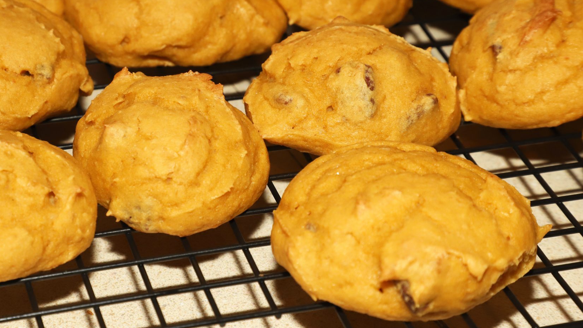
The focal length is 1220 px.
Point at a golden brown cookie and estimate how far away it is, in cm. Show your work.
Position in the image: (403, 231)
Edges: (275, 222), (538, 239)
Span in pixels = sqrt((538 - 275)^2 + (239 - 222)^2) = 264 px
True span ≈ 6.6 cm
Depth = focal length * true span / span in pixels = 1220 * 6.6 / 264 = 30.5 cm
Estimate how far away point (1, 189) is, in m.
0.310
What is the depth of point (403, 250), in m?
0.297
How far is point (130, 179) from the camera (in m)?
0.323
